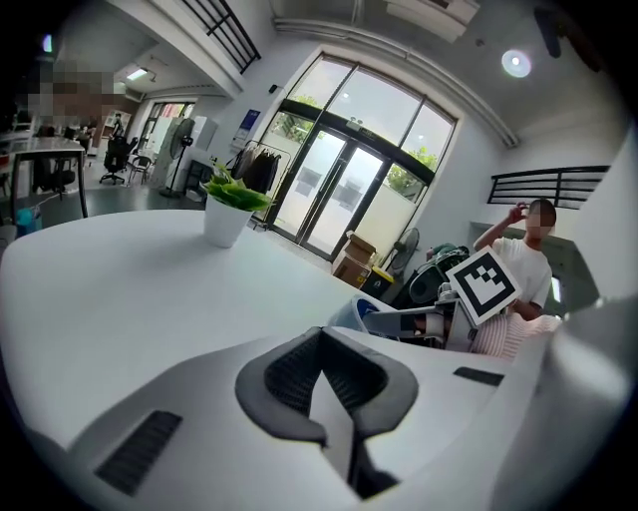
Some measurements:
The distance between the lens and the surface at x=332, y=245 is 305.4 cm.
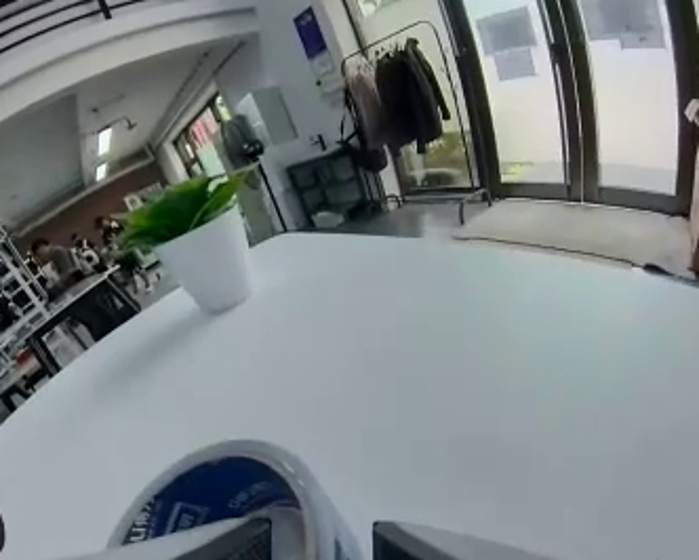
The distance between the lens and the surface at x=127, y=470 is 16.9 cm.
